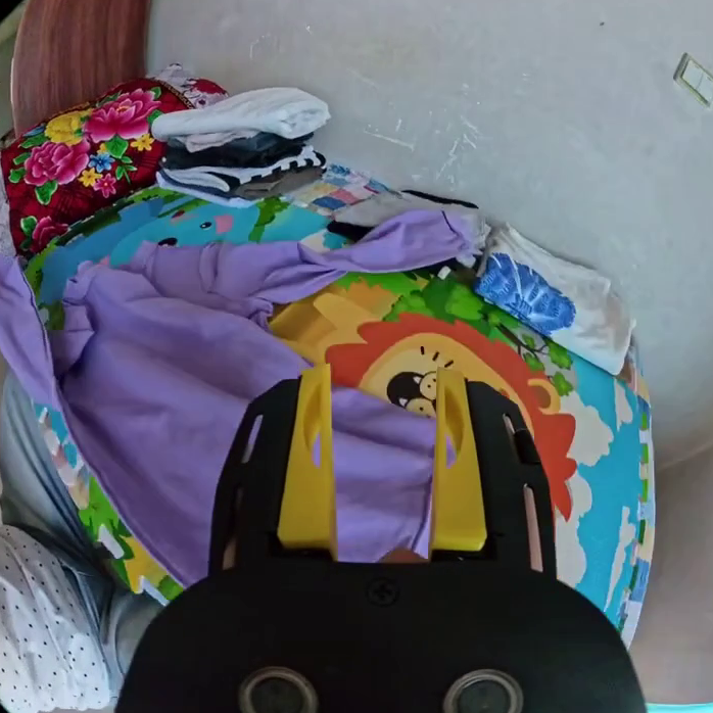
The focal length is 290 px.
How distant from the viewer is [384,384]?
41.4 cm

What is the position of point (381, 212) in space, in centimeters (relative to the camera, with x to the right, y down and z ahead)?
(5.5, -34.6, 64.8)

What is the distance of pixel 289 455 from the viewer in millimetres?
78

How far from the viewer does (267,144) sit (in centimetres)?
60.9

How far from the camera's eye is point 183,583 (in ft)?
0.724

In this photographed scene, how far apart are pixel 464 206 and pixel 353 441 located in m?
0.703

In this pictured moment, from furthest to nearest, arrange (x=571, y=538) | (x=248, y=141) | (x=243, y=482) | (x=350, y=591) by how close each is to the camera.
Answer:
1. (x=248, y=141)
2. (x=571, y=538)
3. (x=243, y=482)
4. (x=350, y=591)

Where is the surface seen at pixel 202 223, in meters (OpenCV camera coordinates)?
(-0.385, -0.329, 0.623)

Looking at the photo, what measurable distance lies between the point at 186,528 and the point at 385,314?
1.424 feet

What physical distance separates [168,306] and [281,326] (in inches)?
7.53

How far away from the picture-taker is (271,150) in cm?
63.7

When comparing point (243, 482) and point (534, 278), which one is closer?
point (243, 482)

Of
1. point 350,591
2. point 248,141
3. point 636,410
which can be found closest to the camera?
point 350,591

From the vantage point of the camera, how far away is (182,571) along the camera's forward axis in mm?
230

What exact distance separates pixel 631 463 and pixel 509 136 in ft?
2.716

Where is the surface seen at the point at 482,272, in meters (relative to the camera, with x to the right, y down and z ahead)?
(0.278, -0.190, 0.588)

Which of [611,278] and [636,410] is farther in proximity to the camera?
[611,278]

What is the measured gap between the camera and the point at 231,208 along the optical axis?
2.208 ft

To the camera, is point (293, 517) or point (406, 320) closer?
point (293, 517)

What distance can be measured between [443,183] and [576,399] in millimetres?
709

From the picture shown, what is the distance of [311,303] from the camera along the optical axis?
1.622 ft

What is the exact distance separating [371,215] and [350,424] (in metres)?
0.511

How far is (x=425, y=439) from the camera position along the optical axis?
34.3 centimetres
